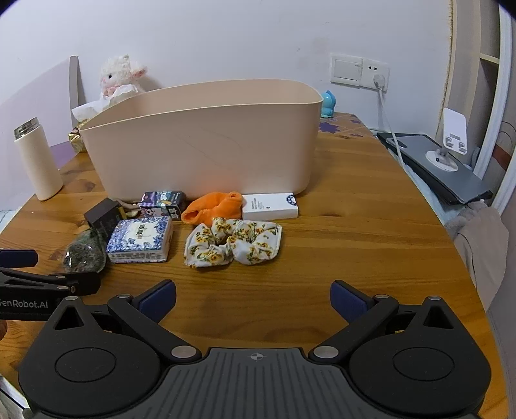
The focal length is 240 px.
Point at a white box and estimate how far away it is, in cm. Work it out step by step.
Location: (258, 207)
Edges: (242, 208), (297, 206)
Span in the image = √((297 - 242)² + (208 - 206)²) = 55 px
True span ≈ 5.8 cm
Distance from the camera = focal length · true span / span in the image = 240 · 5.8 / 55 = 25.3 cm
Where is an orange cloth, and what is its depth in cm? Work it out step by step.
Location: (212, 205)
Edges: (181, 218), (242, 200)
Span in the image = √((242 - 181)² + (218 - 200)²) = 64 px
True span ≈ 6.6 cm
Distance from the camera = focal length · true span / span in the image = 240 · 6.6 / 64 = 24.8 cm
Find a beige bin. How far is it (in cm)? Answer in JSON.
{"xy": [242, 136], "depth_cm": 21.8}
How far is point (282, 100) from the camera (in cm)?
35.9
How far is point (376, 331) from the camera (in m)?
0.07
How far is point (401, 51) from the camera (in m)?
0.45
